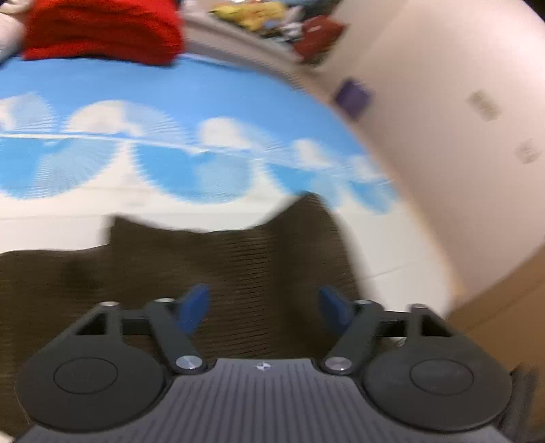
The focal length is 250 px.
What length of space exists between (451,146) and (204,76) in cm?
124.5

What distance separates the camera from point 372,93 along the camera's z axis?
1376 millimetres

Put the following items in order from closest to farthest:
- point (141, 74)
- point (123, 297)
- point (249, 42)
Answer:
point (123, 297) → point (141, 74) → point (249, 42)

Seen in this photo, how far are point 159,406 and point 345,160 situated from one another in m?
0.96

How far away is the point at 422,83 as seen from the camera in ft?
3.62

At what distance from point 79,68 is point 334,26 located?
4.617 feet

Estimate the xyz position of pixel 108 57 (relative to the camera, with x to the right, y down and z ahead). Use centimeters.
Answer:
(-52.2, -56.4, 57.2)

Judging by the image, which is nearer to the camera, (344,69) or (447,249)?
(447,249)

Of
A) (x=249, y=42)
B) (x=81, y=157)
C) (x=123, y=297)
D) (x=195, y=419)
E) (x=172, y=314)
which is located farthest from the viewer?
(x=249, y=42)

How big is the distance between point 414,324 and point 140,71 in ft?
2.90

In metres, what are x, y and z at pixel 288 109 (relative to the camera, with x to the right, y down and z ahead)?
(0.086, -0.483, 0.948)

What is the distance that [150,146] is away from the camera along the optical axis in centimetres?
44.5

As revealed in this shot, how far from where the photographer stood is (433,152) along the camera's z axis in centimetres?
113.7

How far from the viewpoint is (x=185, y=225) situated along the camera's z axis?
1.232 ft

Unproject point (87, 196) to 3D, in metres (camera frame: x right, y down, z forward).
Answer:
(-0.269, -0.049, 0.310)

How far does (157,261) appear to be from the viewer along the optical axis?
26.8 cm

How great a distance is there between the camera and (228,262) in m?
0.31

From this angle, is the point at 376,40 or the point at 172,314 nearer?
the point at 172,314

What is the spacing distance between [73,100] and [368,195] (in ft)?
2.98

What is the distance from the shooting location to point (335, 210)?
2.069 feet

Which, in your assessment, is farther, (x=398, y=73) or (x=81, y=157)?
(x=398, y=73)

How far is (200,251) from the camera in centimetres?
30.4

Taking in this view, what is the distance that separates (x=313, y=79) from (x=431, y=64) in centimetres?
79.7
